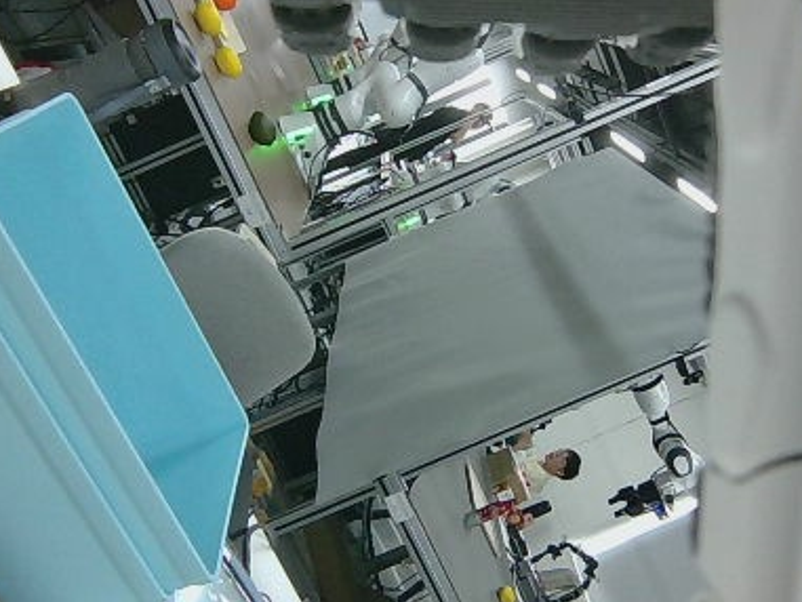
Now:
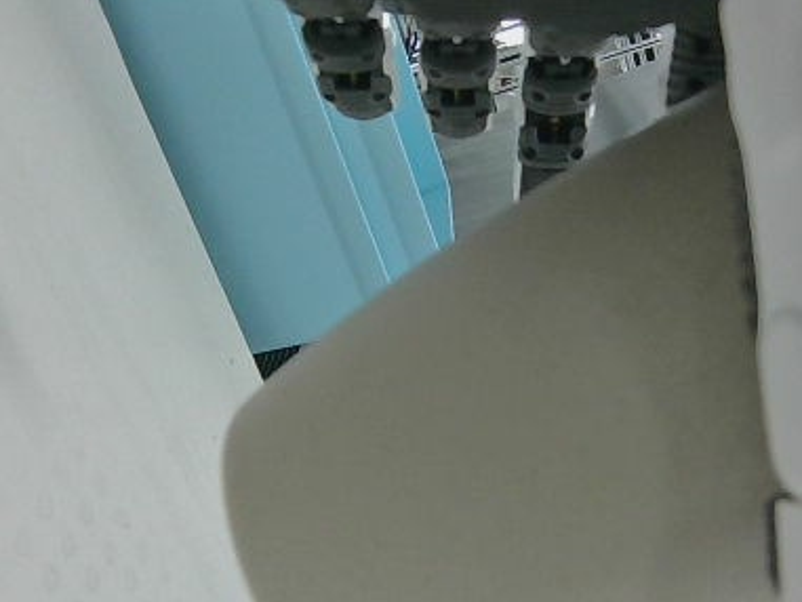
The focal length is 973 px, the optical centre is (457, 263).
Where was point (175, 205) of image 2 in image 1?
out of view
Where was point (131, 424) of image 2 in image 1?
out of view
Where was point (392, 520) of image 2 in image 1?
out of view
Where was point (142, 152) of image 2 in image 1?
out of view
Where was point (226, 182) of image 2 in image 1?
out of view
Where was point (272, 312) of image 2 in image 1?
out of view
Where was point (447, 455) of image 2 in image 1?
out of view
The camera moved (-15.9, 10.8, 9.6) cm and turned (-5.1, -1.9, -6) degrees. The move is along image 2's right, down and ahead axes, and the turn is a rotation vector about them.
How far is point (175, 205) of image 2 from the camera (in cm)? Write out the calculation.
Match in image 1: out of view, so can't triangulate
Depth by eye ≈ 50.3 cm
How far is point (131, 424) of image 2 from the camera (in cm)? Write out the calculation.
Match in image 1: out of view, so can't triangulate
Depth by eye ≈ 39.0 cm
